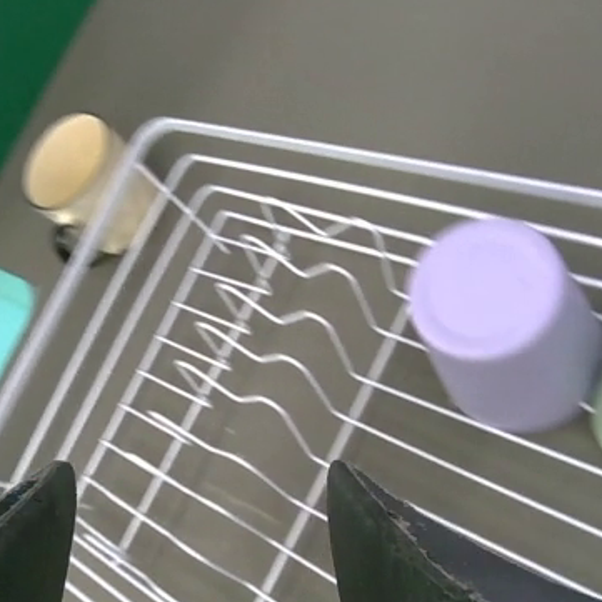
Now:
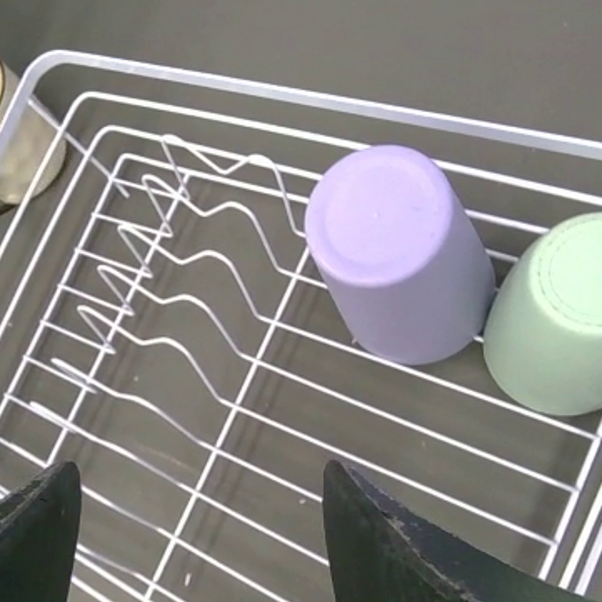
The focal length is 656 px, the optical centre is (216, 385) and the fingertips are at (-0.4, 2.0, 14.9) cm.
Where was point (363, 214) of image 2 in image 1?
[469, 288]
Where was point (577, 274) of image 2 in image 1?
out of view
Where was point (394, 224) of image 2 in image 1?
[501, 298]
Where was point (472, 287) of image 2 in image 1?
[582, 359]
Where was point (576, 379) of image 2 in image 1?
out of view
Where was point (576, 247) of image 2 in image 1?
out of view
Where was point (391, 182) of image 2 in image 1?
[499, 257]
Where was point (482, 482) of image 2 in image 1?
[589, 559]
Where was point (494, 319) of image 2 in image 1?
out of view
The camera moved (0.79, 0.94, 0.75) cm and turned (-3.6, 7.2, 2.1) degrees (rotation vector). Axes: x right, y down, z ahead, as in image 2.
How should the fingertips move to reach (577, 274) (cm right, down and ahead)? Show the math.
Match in image 1: out of view, so can't triangulate
Estimated depth ~ 25.5 cm
Right of the camera ~ 14.2 cm
Down from the camera ~ -4.4 cm
Offset = (right, down, depth) - fingertips = (14.2, -4.4, 25.5) - (-0.4, 2.0, 14.9) = (14.6, -6.4, 10.6) cm
Would closing now pinch that exact spot? no
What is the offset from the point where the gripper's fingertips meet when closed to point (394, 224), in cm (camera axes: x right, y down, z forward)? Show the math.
Match in image 1: (501, 298)
Lens distortion: small
Without the rotation = (501, 298) rotated by (3.6, -7.2, -2.1) degrees = (406, 252)
Disparity in y = 252 - 224 = 28 px
Pixels from centre = 252 - 385 = -133 px
Depth = (focal length * move down - pixels from centre * move ahead) / disparity = (656 * 0.94 - (-133) * 0.75) / 28 = (616.64 - (-99.75)) / 28 = 716.39 / 28 = 25.6 cm
Right of the camera = (x - centre x) * depth / focal length = (394 - 216) * 25.6 / 656 = 6.9 cm
Down from the camera = (y - centre y) * depth / focal length = (224 - 385) * 25.6 / 656 = -6.3 cm
Offset = (right, down, depth) - fingertips = (6.9, -6.3, 25.6) - (-0.4, 2.0, 14.9) = (7.3, -8.3, 10.7) cm
Would closing now pinch that exact spot? no
